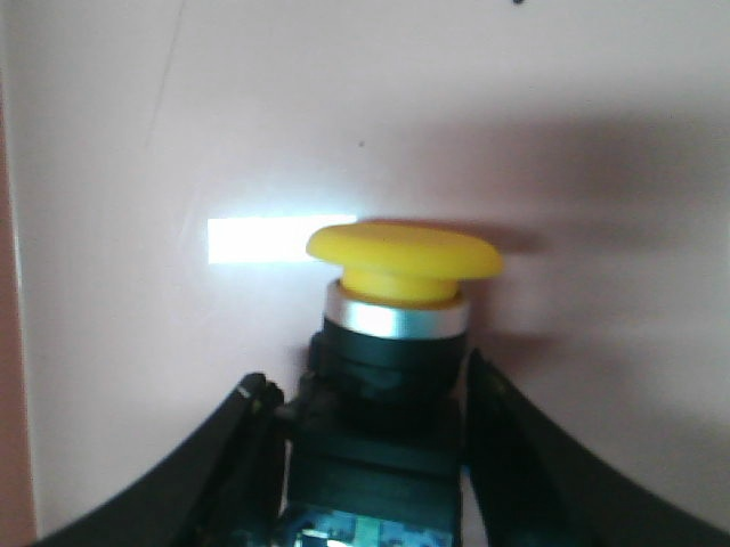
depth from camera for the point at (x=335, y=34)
That's 133 millimetres.
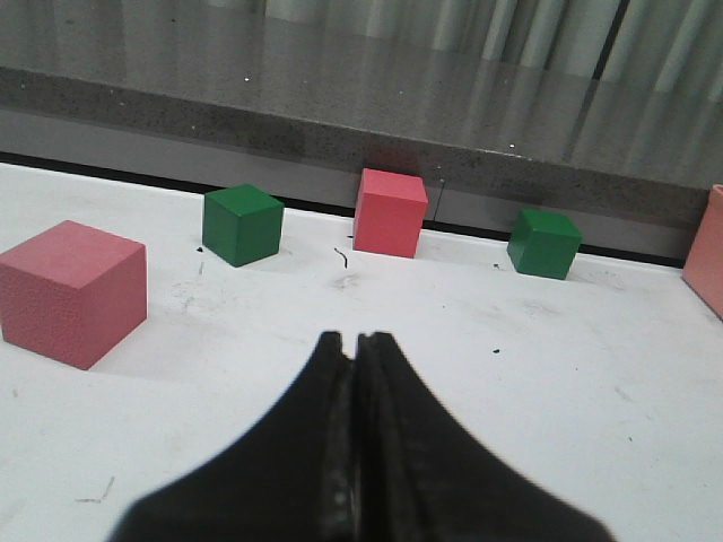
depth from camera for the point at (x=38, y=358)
That's 334 millimetres.
